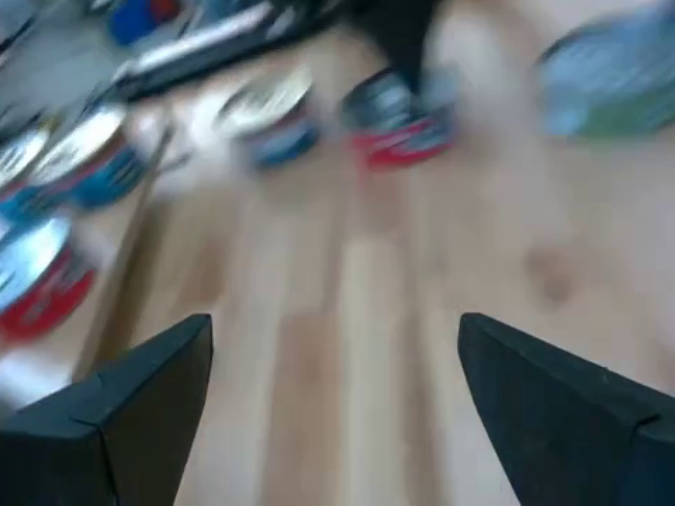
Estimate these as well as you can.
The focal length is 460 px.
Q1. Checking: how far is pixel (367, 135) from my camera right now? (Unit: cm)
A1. 33.5

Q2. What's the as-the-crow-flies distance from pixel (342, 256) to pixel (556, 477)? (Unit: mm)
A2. 225

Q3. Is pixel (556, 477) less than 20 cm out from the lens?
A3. Yes

